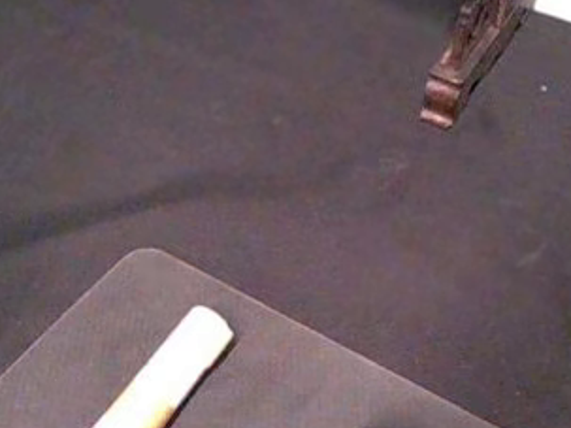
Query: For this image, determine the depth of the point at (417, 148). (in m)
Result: ~0.289 m
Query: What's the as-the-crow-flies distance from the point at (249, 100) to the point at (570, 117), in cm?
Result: ~13.0 cm
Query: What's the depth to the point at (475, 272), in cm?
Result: ~24.6 cm
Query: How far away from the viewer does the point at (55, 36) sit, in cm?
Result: ~34.3 cm
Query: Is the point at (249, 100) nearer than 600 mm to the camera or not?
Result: yes
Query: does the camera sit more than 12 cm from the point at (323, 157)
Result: yes
